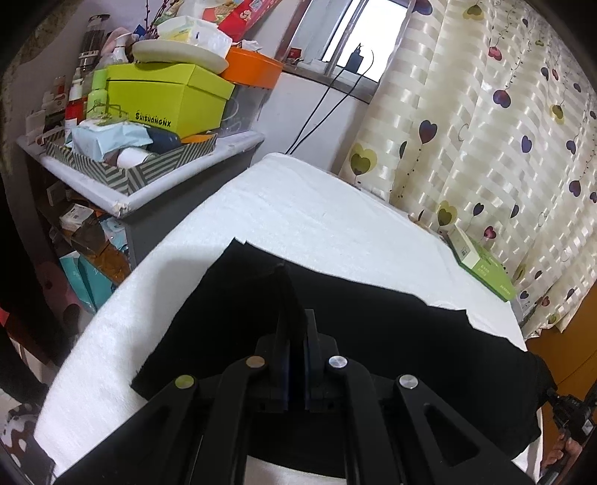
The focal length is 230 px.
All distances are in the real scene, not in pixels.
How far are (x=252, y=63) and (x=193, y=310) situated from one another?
0.46m

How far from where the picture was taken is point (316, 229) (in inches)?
11.49

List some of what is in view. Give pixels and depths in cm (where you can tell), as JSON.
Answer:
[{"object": "white towel-covered table", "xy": [317, 209], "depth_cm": 33.1}, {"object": "heart-print curtain", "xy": [485, 131]}, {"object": "green box", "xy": [481, 265], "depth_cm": 40.2}, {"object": "lime box", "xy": [168, 101], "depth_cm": 25.1}, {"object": "cluttered shelf", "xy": [130, 179], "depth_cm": 21.2}]

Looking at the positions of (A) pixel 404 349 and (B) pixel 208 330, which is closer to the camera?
(B) pixel 208 330

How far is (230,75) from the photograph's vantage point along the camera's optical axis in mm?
332

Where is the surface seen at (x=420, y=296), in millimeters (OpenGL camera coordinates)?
(170, -54, -275)

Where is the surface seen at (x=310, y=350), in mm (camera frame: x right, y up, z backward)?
(6, -36, -83)

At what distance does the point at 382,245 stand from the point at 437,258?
0.530ft

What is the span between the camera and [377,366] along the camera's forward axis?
0.17 metres

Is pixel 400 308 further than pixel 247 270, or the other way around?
pixel 400 308

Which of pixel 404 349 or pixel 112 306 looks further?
pixel 404 349

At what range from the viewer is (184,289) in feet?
0.54

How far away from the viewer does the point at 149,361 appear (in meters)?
0.11

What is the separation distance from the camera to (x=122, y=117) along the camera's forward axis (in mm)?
229

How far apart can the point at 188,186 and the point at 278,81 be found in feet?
1.29

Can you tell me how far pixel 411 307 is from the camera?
0.770ft

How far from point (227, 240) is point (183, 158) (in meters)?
0.19

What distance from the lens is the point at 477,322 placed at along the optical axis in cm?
29.1
